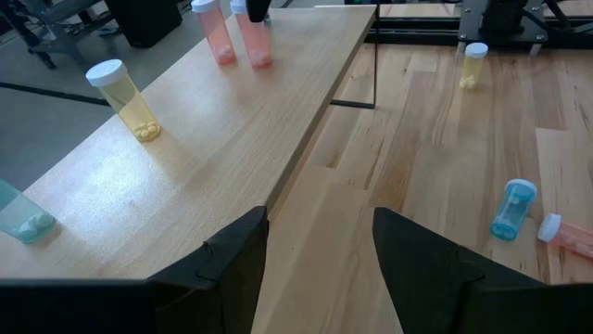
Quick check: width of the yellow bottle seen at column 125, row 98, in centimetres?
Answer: 2.3 centimetres
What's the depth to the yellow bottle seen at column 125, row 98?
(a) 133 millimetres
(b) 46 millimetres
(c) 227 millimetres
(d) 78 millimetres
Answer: c
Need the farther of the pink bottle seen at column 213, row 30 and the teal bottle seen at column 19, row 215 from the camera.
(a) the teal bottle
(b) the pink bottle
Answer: b
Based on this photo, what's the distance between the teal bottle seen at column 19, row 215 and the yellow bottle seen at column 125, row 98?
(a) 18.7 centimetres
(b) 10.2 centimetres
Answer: b
